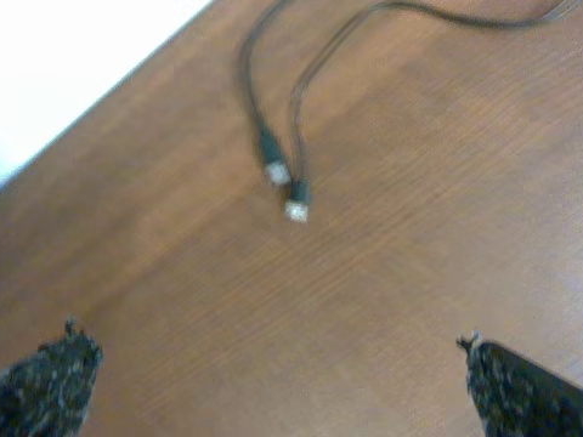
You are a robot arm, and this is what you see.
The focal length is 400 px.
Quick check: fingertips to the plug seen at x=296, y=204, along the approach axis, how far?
0.20 m

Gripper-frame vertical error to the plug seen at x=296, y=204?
0.05 m down

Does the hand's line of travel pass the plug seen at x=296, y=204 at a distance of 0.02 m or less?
no

